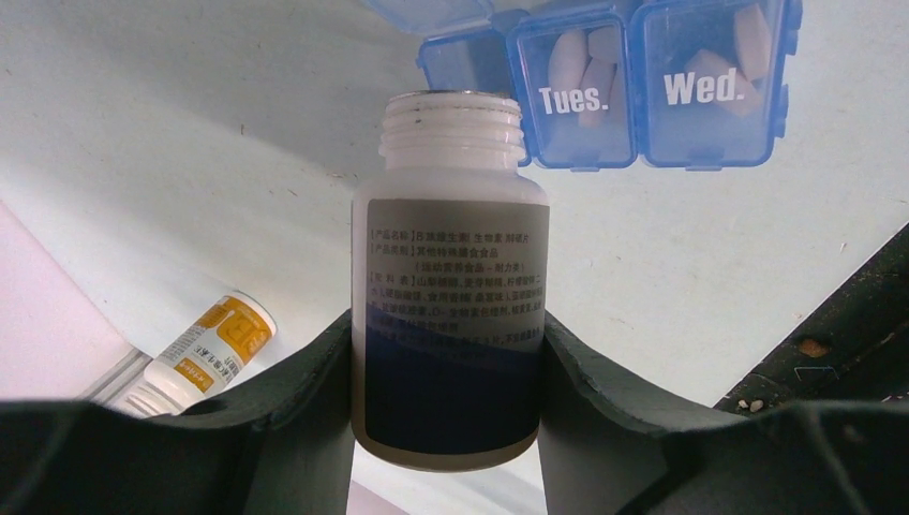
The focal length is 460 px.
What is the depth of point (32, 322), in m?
0.595
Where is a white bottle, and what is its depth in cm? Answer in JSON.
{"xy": [449, 224], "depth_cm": 9.7}
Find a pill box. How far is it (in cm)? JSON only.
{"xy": [639, 79], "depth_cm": 10.4}
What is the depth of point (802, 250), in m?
0.134
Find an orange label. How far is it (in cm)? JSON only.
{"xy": [191, 370], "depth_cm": 31.2}
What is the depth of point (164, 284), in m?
0.436
